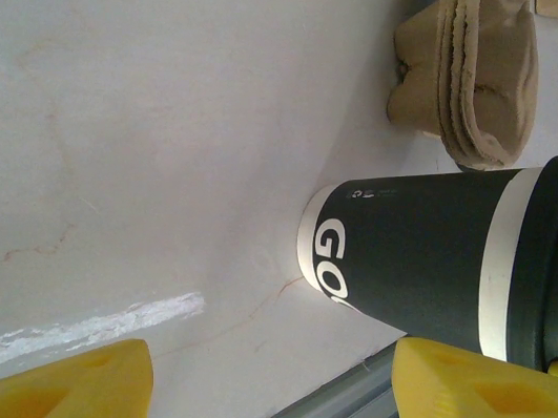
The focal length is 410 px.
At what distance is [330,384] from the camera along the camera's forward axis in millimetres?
241

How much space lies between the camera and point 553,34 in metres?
0.480

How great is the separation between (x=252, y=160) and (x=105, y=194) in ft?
0.222

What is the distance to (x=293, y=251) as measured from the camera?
209mm

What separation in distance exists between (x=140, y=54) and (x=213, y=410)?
15.1 centimetres

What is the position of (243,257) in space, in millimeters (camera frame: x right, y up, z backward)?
(-16, -22, -186)

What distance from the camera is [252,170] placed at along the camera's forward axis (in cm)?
18.5

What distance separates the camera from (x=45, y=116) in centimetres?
12.5

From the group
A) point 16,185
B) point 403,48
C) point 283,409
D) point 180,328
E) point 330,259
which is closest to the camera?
point 16,185

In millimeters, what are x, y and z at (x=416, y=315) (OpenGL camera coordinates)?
(52, -40, -158)

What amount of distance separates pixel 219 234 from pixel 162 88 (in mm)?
63

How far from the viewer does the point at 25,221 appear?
0.124 m

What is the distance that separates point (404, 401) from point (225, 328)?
0.354 ft

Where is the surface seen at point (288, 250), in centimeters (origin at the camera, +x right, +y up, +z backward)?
(0.5, -2.1, -20.6)

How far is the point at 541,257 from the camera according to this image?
124mm

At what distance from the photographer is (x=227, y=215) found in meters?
0.178

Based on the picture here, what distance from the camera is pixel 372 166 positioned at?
0.822 feet

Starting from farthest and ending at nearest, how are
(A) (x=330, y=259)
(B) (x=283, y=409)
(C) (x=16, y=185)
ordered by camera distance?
(B) (x=283, y=409), (A) (x=330, y=259), (C) (x=16, y=185)

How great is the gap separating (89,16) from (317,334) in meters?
0.184

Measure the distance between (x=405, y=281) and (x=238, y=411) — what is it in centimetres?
10.1

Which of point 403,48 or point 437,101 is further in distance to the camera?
point 403,48

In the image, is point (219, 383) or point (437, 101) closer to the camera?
point (219, 383)

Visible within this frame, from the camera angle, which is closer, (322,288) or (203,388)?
(203,388)
